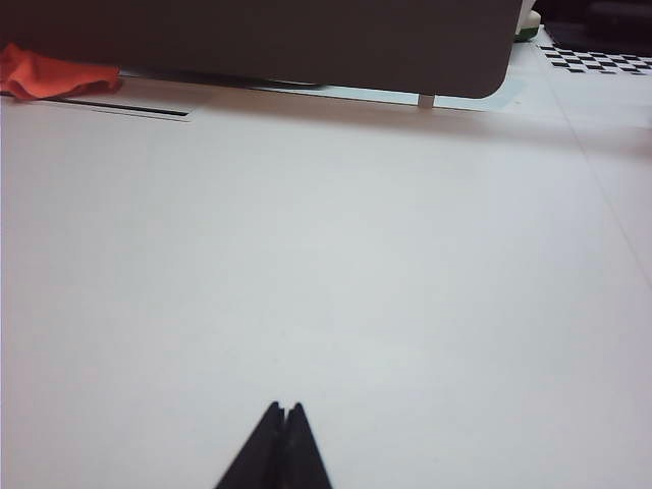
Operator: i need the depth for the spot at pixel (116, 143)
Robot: Roughly 0.562m.
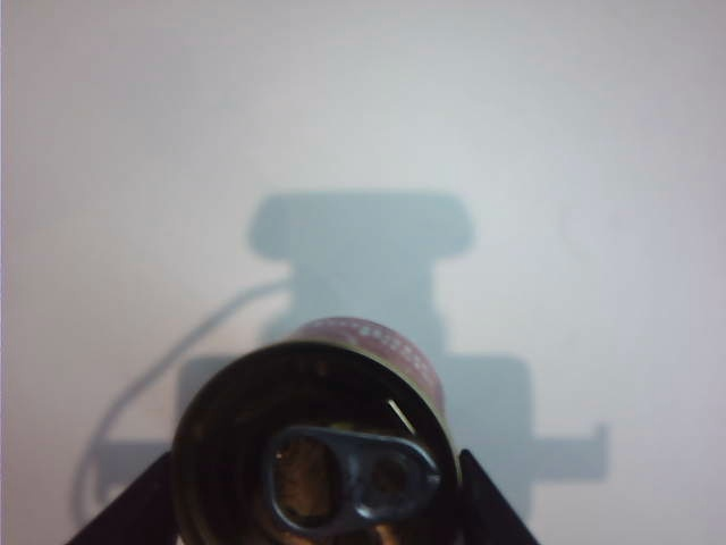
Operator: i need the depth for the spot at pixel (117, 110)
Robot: Roughly 0.206m.
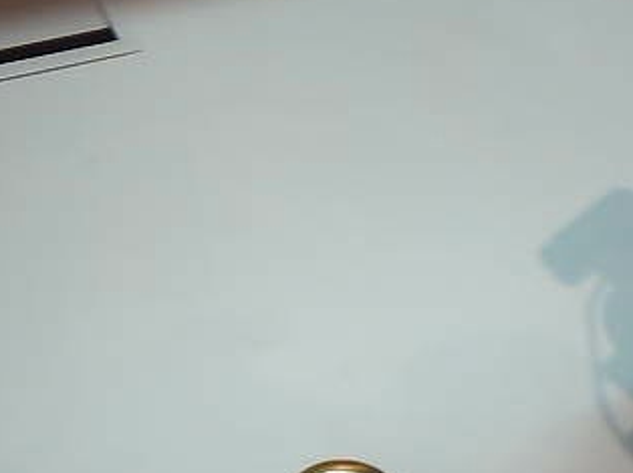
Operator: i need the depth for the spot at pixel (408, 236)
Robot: Roughly 0.497m.
